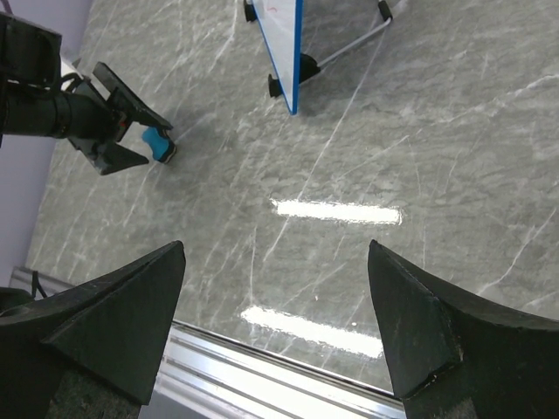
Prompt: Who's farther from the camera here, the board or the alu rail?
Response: The alu rail

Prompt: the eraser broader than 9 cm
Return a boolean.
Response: False

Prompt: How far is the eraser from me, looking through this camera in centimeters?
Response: 55.0 cm

